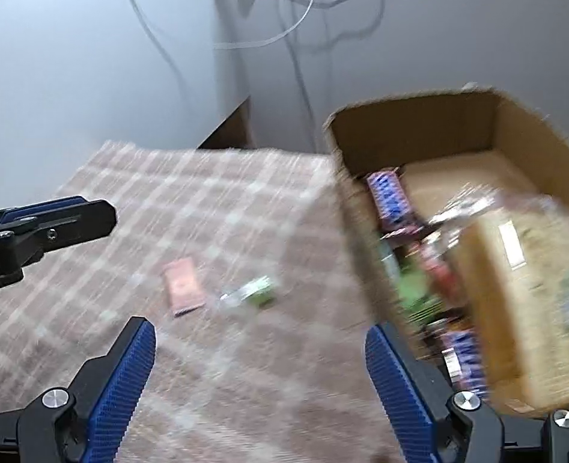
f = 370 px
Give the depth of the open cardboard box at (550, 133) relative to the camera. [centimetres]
Approx. 21.5 cm
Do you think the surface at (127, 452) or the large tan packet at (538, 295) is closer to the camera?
The large tan packet at (538, 295)
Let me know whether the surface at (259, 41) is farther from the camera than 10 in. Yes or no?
Yes
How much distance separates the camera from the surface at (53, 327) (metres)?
Approx. 0.234 m
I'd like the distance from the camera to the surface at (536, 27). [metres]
Approx. 0.431 m
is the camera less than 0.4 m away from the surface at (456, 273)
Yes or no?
Yes
